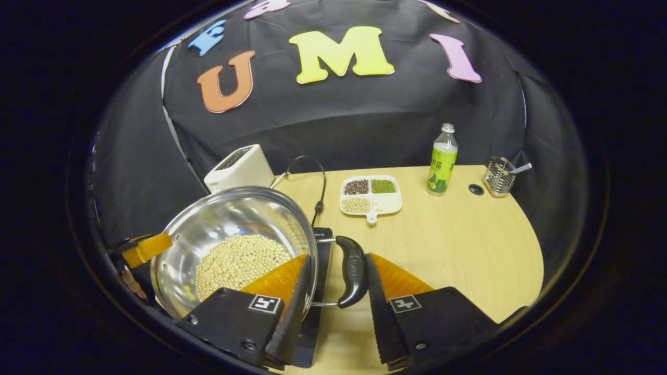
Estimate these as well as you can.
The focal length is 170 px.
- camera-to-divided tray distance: 42.9 centimetres
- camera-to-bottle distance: 33.2 centimetres
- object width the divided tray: 16.3 centimetres
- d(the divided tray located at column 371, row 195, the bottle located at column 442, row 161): 20.9 centimetres
